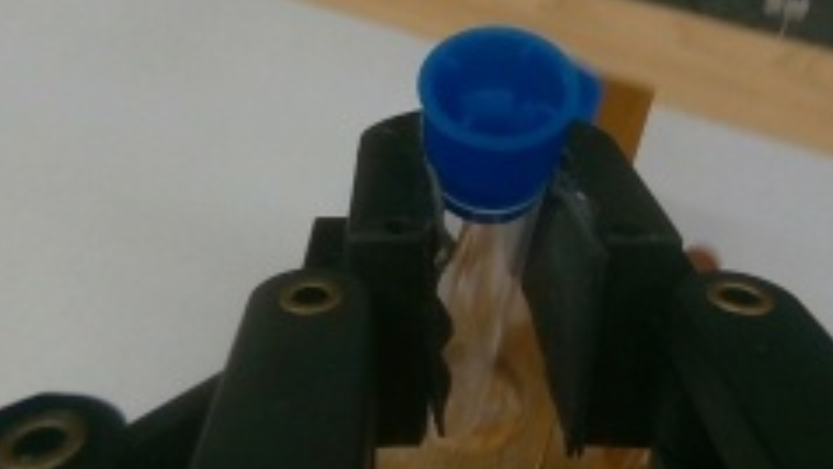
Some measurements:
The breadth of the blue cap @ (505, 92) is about 1.8 cm.
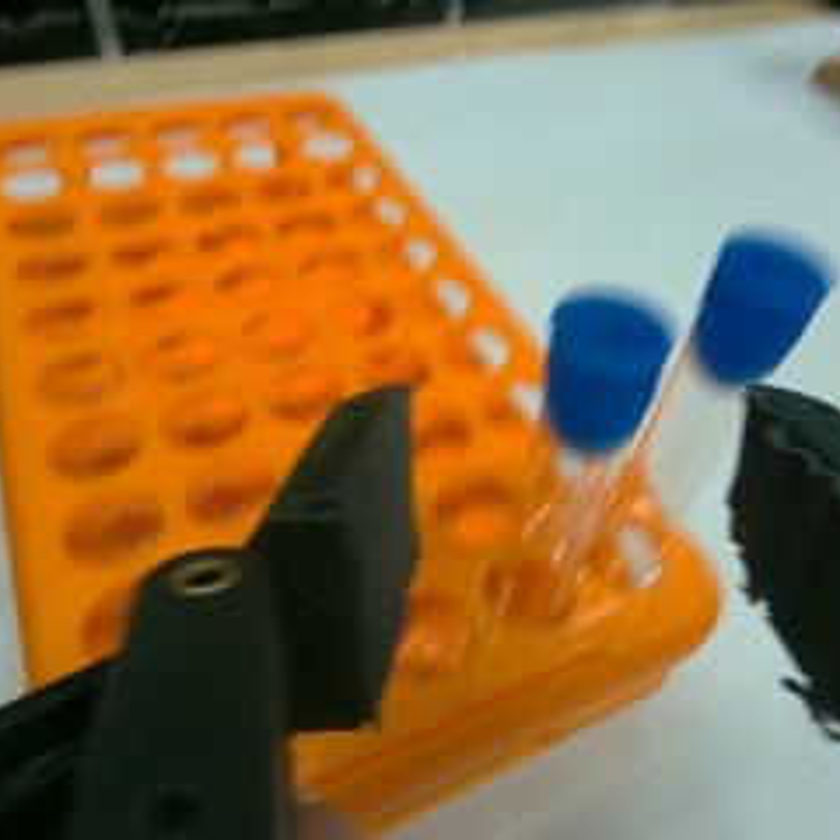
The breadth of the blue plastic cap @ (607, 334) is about 1.4 cm.
